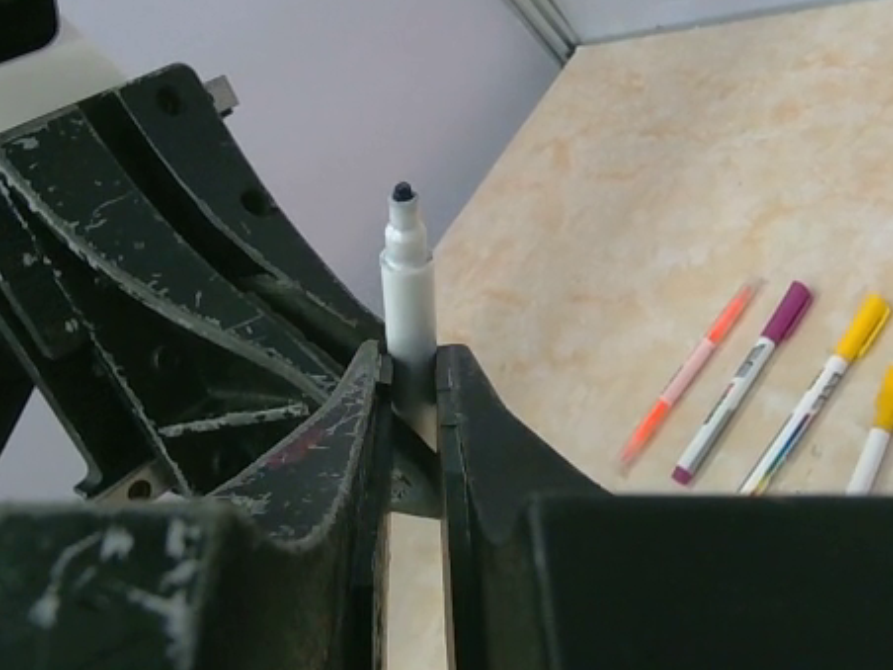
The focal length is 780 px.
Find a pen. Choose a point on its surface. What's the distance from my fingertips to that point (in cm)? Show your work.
Where the fingertips would meet: pixel (423, 362), depth ≈ 14.9 cm
Pen: pixel (795, 301), depth ≈ 46.0 cm
Forward = object depth - fingertip depth = 46.0 - 14.9 = 31.1 cm
Right of the fingertips ≈ 21.4 cm
Down from the fingertips ≈ 0.6 cm
Distance = sqrt(forward^2 + right^2 + down^2) = sqrt(31.1^2 + 21.4^2 + 0.6^2) = 37.8 cm
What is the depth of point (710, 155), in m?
0.61
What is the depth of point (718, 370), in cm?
47.8
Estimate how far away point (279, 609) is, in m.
0.05
